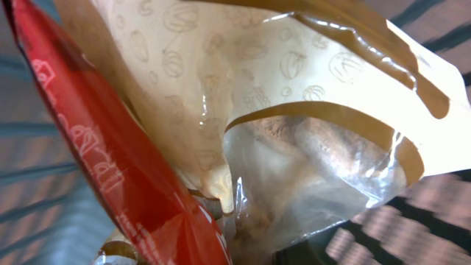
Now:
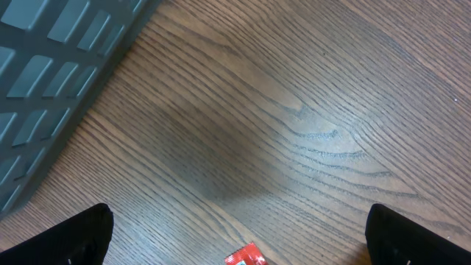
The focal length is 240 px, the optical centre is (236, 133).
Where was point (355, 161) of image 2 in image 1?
out of view
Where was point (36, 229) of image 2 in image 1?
out of view
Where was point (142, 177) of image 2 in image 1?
out of view
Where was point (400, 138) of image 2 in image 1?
out of view
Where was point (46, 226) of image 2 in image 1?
out of view
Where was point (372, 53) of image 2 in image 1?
out of view
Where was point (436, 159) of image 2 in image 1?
out of view
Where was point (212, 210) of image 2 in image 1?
out of view
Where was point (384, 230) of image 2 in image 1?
on the gripper
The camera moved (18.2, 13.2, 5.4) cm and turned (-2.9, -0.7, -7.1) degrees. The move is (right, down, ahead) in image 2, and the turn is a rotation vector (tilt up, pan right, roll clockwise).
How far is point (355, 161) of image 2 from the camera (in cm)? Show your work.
Same point in image 1: out of view, so can't triangulate
Depth ≈ 21.9 cm
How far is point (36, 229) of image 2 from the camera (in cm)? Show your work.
Same point in image 1: out of view, so can't triangulate
Depth ≈ 23.6 cm
